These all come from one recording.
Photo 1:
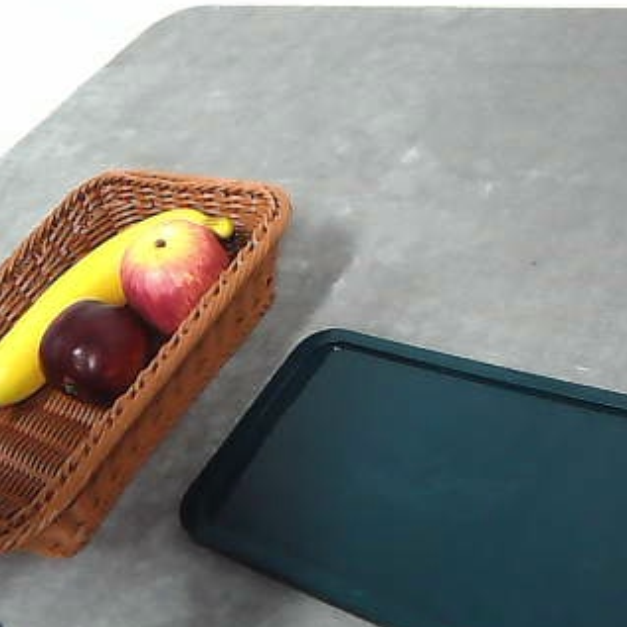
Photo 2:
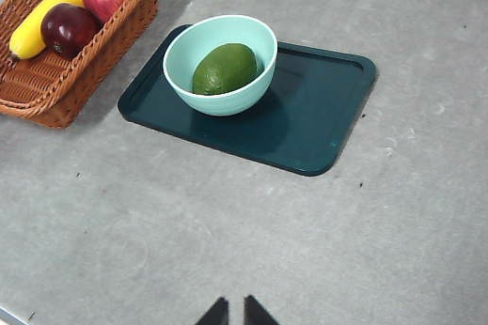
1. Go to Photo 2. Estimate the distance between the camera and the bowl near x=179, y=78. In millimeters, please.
451 millimeters
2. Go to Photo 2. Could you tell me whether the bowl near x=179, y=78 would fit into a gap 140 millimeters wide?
Yes
